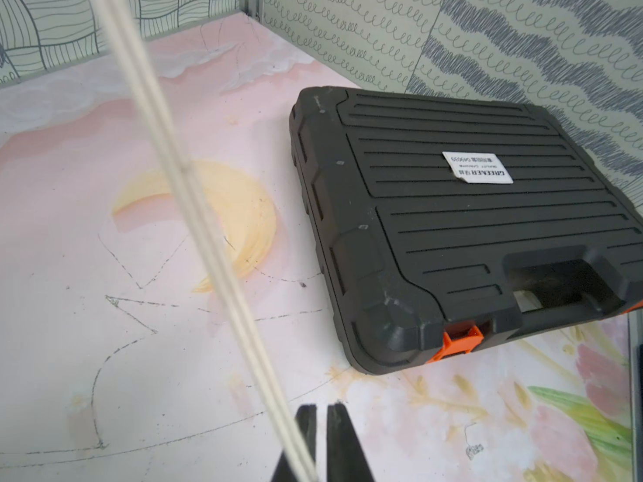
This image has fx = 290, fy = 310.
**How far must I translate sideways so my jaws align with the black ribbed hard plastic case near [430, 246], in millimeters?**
86 millimeters to the right.

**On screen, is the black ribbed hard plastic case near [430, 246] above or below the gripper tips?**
Above.

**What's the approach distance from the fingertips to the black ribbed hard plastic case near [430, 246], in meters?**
0.147 meters.

